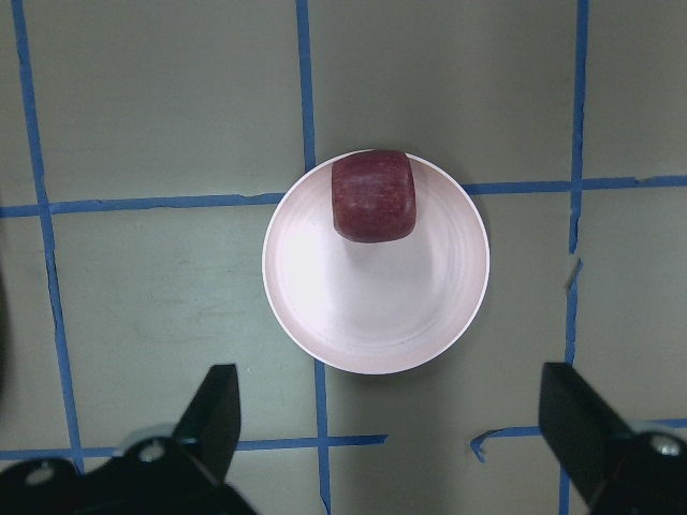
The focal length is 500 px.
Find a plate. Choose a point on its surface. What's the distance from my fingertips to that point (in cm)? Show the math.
Where the fingertips would meet: pixel (388, 377), depth ~ 15.9 cm
Plate: pixel (376, 317), depth ~ 46.4 cm
Forward = object depth - fingertip depth = 46.4 - 15.9 = 30.5 cm
Right of the fingertips ~ 1.1 cm
Down from the fingertips ~ 1.8 cm
Total distance = sqrt(forward**2 + right**2 + down**2) = sqrt(30.5**2 + 1.1**2 + 1.8**2) = 30.6 cm
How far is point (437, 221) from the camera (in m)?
0.45
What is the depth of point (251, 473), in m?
0.49
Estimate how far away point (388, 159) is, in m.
0.38
